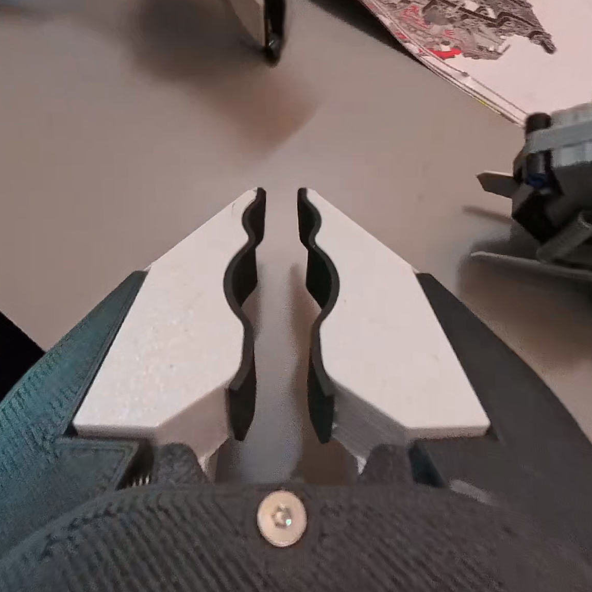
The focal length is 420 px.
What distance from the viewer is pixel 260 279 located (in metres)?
0.181

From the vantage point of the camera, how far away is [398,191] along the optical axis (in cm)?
19.5

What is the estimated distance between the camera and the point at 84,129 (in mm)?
194

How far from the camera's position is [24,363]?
6.73 inches

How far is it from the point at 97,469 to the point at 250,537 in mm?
24

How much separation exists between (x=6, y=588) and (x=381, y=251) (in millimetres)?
85

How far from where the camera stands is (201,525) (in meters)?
0.054

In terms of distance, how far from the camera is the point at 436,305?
0.088m

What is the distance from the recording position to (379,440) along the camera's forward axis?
71 mm

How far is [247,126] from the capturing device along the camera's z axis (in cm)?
20.0

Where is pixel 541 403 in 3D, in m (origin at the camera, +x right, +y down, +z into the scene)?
(0.040, 0.016, 0.072)

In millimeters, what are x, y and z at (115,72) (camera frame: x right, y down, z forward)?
(-97, -121, 203)

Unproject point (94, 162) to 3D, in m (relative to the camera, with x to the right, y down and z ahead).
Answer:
(-0.098, -0.066, 0.190)

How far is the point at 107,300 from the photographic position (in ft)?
0.283
